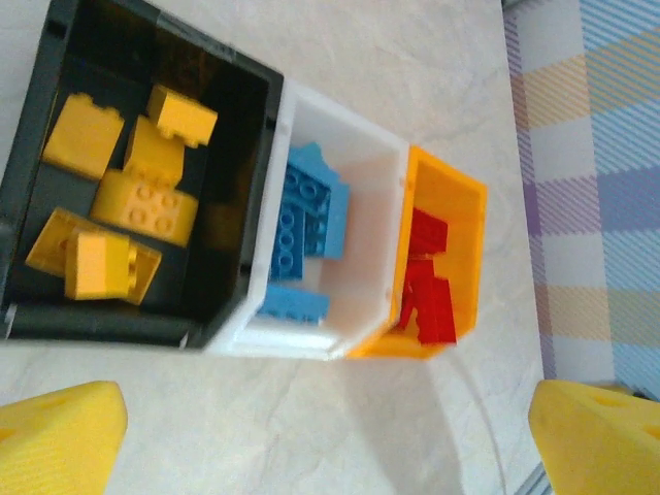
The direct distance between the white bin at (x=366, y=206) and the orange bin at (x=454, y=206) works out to 117 mm.
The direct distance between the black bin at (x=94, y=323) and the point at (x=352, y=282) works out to 185 mm.
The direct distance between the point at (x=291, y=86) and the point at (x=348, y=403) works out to 284 mm.
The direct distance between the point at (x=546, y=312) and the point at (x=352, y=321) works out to 525 mm.
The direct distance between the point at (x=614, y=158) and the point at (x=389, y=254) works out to 472 mm.
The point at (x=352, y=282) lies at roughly 329 mm from the camera.
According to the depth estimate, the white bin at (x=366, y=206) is 333 mm from the camera.
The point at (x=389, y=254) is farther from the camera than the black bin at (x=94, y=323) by 92 mm.
